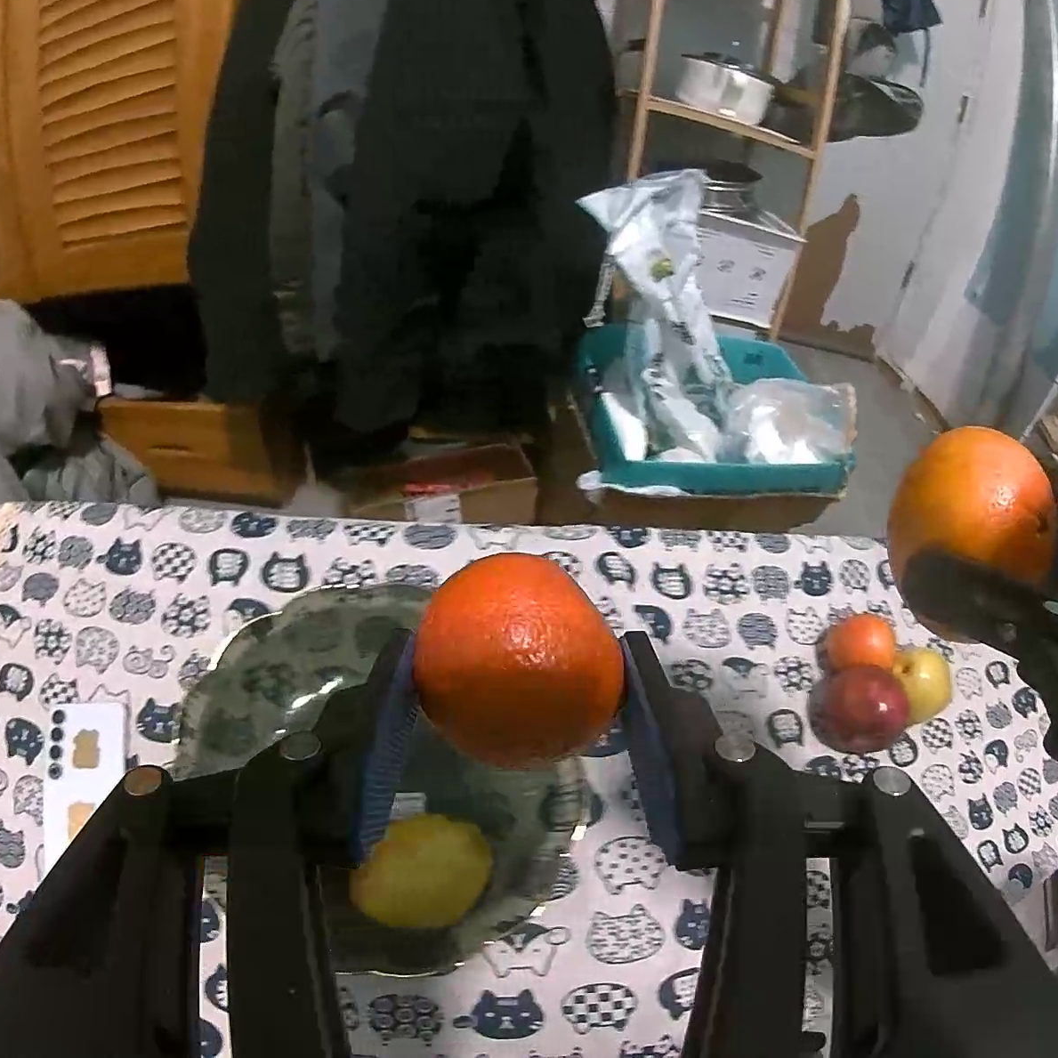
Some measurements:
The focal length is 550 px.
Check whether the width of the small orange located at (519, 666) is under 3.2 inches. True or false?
true
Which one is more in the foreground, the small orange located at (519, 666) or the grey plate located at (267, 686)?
small orange
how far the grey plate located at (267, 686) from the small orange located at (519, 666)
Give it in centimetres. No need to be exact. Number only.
31
